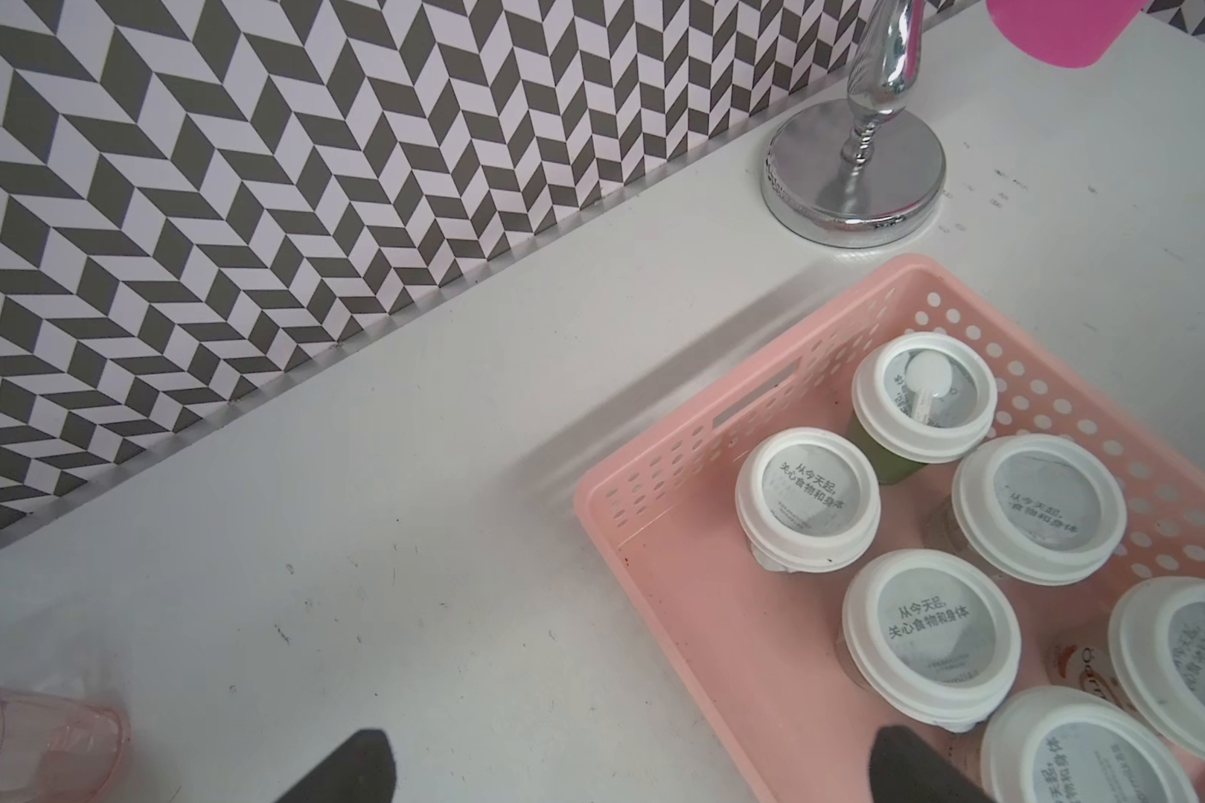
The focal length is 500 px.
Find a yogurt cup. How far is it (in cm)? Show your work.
Position in the image: (809, 494)
Edges: (807, 428), (807, 571)
Size in pixels = 571 − 428 = 143 px
Physical size ≈ 7.2 cm
Depth = focal length × physical size / size in pixels = 500 × 7.2 / 143 = 25.2 cm
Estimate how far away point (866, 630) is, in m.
0.23
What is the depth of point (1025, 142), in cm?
44.0
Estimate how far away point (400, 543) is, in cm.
35.0
